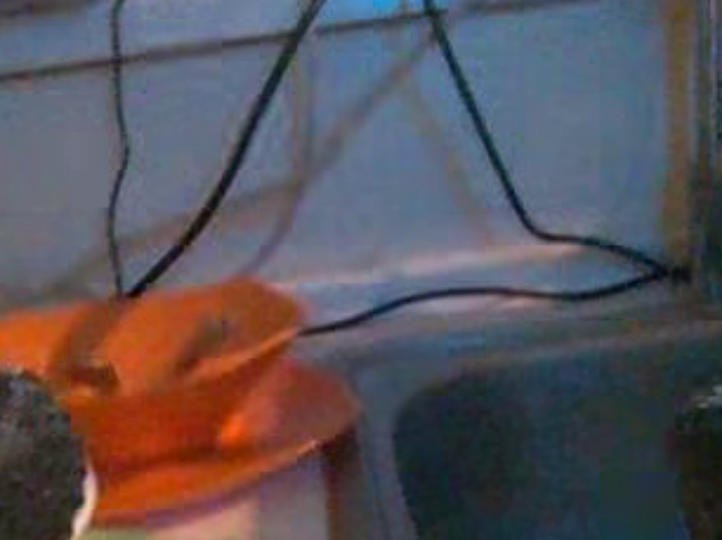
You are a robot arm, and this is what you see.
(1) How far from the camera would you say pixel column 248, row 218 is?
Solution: 626 millimeters
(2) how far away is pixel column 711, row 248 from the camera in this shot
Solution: 593 millimeters
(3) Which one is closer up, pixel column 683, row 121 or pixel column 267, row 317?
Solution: pixel column 267, row 317
